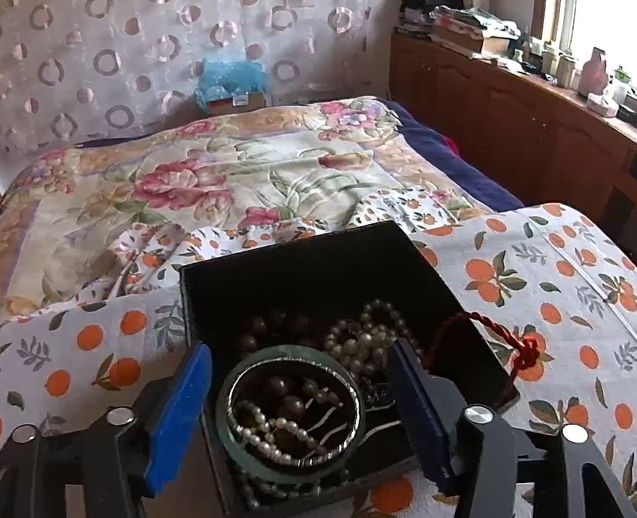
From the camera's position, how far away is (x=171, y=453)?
7.3cm

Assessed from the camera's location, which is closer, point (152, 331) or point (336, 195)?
point (152, 331)

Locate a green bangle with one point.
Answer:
[267, 463]

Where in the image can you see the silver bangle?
(295, 406)

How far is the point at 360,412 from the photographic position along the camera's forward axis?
5.94 inches

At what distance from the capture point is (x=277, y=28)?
62.56 inches

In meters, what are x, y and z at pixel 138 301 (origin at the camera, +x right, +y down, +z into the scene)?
(-0.129, 0.031, 0.227)

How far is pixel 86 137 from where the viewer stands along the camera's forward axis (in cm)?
155.2

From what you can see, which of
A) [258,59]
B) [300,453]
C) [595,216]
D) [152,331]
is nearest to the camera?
[300,453]

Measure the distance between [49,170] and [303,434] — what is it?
1.210m

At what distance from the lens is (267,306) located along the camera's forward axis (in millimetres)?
205

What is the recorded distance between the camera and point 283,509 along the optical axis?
98mm

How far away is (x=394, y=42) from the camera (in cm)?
180.4

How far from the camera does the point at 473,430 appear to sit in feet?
0.234

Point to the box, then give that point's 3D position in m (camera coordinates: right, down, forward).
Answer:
(301, 263), at (-0.010, 0.003, 0.199)

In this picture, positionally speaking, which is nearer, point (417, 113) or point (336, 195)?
point (336, 195)

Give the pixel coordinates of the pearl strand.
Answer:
[375,332]

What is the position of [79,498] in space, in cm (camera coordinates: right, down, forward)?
(-12.7, 13.2, 12.4)

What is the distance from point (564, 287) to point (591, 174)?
111.6 centimetres

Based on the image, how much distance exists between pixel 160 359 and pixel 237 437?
0.084 metres

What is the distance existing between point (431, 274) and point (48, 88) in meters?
2.037
